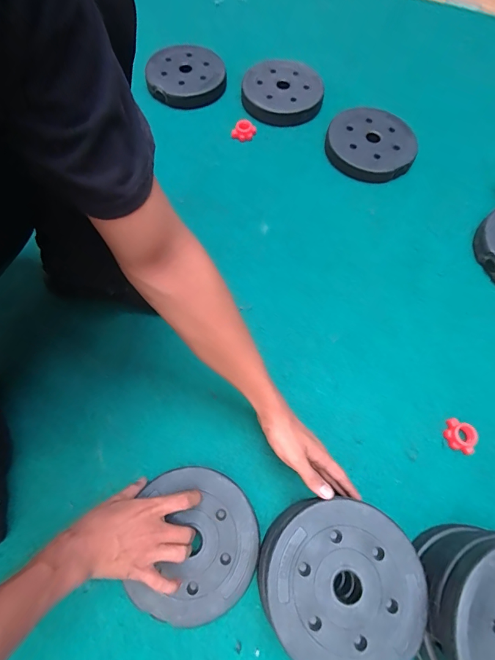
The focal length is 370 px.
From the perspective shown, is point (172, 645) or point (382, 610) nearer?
point (382, 610)

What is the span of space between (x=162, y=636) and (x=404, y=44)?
4.305 ft

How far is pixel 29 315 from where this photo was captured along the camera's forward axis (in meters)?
0.575

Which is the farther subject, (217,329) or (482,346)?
(482,346)

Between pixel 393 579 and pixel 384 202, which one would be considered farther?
pixel 384 202

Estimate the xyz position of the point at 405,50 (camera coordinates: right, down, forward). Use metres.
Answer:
(0.403, -0.713, 0.939)

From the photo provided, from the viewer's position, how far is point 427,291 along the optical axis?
0.651 meters

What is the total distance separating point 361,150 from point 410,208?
0.151 m

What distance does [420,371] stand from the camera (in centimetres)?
59.3

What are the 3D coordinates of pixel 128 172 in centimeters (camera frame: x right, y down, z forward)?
(-8.9, -11.8, 27.5)

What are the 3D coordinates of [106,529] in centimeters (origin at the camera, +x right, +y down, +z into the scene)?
(-15.2, 21.5, 39.7)

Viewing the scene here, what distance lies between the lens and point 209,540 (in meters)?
0.464

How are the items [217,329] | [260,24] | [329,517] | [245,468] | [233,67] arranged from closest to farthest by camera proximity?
[217,329] → [329,517] → [245,468] → [233,67] → [260,24]

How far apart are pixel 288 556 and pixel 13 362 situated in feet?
1.546

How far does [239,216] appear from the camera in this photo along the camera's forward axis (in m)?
0.694

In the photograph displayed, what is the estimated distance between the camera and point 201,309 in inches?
14.46

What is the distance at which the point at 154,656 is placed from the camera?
43.8 cm

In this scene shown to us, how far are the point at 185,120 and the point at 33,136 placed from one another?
64.3 cm

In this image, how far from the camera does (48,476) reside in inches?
20.12

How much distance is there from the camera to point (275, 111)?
77.4 centimetres

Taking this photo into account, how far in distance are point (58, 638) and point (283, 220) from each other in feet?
2.283

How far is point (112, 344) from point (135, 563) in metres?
0.305

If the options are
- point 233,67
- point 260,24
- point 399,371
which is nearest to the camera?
point 399,371
